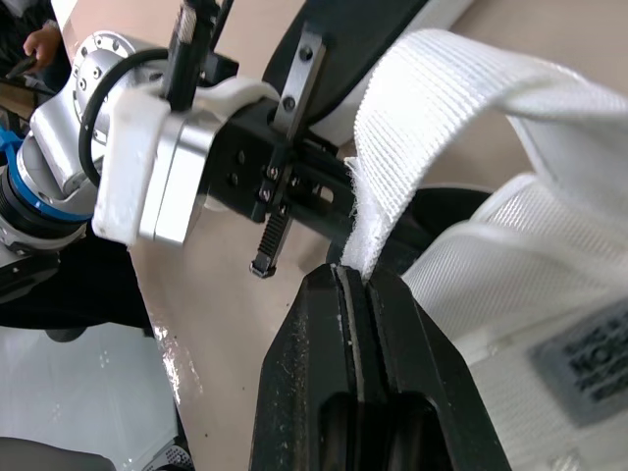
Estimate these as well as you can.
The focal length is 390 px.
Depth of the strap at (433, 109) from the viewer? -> ~6.9 cm
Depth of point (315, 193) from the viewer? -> ~17.2 cm
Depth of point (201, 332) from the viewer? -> ~27.0 cm
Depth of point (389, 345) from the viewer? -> ~6.4 cm
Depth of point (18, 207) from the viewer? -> ~23.6 cm
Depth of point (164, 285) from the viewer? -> ~30.3 cm
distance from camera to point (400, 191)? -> ~7.6 cm
